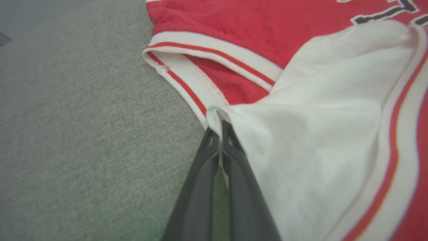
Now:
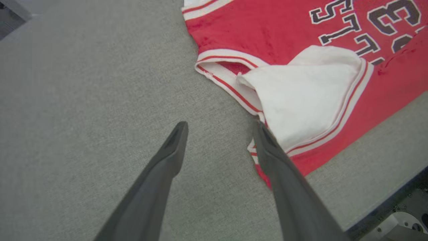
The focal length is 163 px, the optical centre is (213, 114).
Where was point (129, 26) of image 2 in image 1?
[86, 76]
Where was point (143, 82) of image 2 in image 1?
[89, 203]
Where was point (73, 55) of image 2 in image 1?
out of view
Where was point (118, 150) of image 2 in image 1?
out of view
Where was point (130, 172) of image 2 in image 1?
out of view
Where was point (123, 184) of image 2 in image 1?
out of view
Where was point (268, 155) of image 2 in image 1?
on the gripper
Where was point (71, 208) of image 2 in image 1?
out of view
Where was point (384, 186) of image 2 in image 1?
out of view
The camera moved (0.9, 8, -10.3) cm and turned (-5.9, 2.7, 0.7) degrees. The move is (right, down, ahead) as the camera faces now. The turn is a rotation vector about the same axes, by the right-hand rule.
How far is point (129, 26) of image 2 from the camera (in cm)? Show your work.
Same point in image 1: (86, 76)
Lens distortion: small
Without the rotation = (86, 76) rotated by (5.9, -2.7, -0.7) degrees = (68, 58)
Parallax in x = 68 − 129 = -61 px
Pixels from centre = 68 − 213 = -145 px
Depth = (focal length × move right − pixels from centre × move ahead) ÷ parallax = (163 × 0.9 − (-145) × (-10.3)) ÷ (-61) = (146.7 − 1493.5) ÷ (-61) = -1346.8 ÷ (-61) = 22.1 cm
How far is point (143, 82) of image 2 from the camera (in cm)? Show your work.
Same point in image 1: (89, 203)
Lens distortion: too large to triangulate
Estimated depth ≈ 19.4 cm
